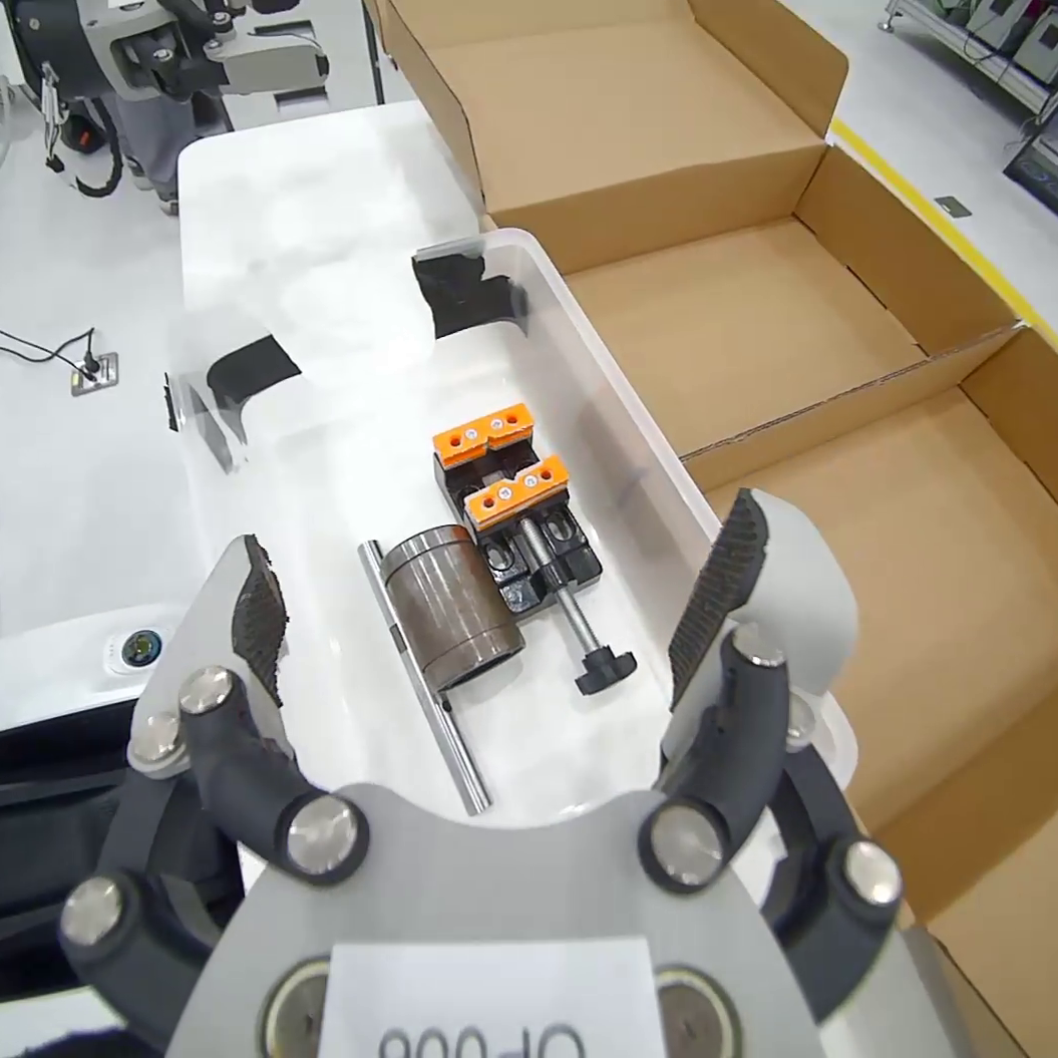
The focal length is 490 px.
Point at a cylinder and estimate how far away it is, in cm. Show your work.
Pixel: (455, 618)
Edges: (413, 537), (480, 671)
Apparent size = sqrt((480 - 413)^2 + (671 - 537)^2) = 150 px
Real size: about 7.2 cm
Distance from the camera = focal length * real size / apparent size = 490 * 7.2 / 150 = 23.5 cm
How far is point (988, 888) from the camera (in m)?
0.171
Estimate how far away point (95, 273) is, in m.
1.335
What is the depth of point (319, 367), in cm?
34.6
